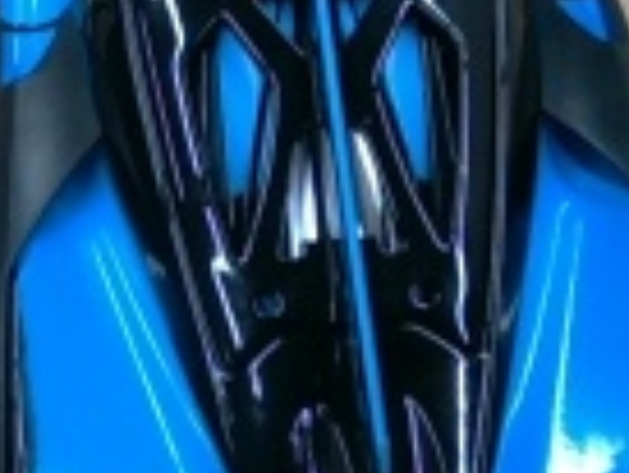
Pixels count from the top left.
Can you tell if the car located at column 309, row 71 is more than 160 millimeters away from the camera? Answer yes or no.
No.
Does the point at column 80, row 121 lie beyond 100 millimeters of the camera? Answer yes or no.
No.
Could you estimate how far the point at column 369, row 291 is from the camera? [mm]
Approximately 71 millimeters.
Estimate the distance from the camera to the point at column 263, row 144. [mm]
Approximately 73 millimeters.
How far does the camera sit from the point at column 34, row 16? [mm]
Approximately 82 millimeters.
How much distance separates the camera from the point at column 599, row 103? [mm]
Approximately 81 millimeters.
